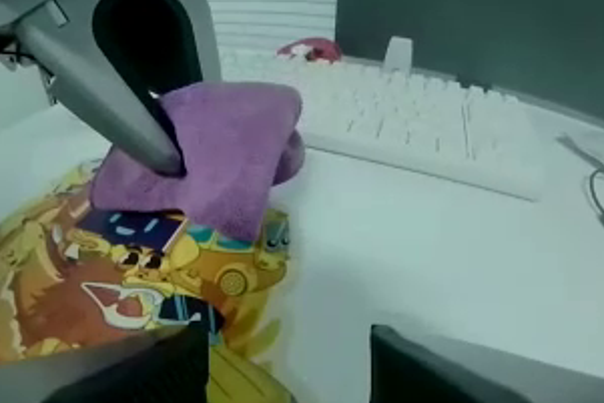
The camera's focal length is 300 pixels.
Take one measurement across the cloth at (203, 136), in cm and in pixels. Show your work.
Physical size ~ 6.3 cm
Edge pixels: (186, 215), (216, 82)
Apparent size = sqrt((216 - 186)**2 + (215 - 82)**2) = 136 px
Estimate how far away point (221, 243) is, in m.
0.174
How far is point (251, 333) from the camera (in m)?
0.130
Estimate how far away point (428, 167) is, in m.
0.223
